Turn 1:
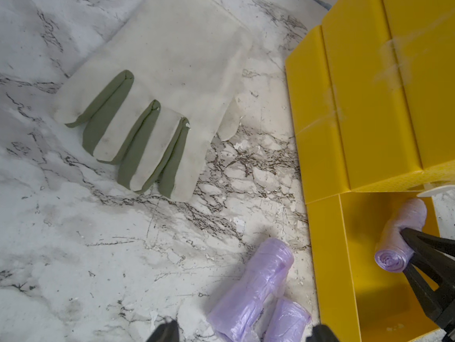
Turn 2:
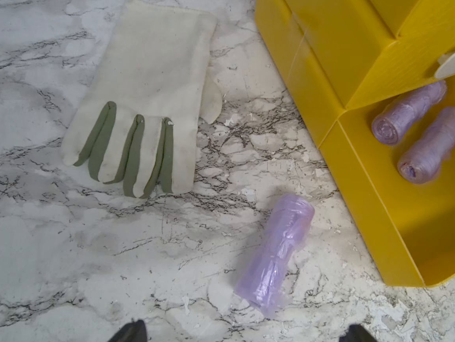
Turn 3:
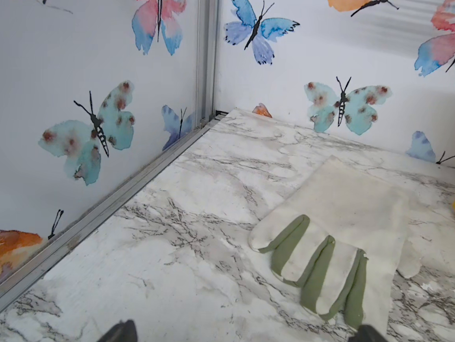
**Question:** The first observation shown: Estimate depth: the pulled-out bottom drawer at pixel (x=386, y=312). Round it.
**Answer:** 0.36 m

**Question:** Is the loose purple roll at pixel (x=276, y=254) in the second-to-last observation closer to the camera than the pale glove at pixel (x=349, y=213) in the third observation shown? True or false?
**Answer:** true

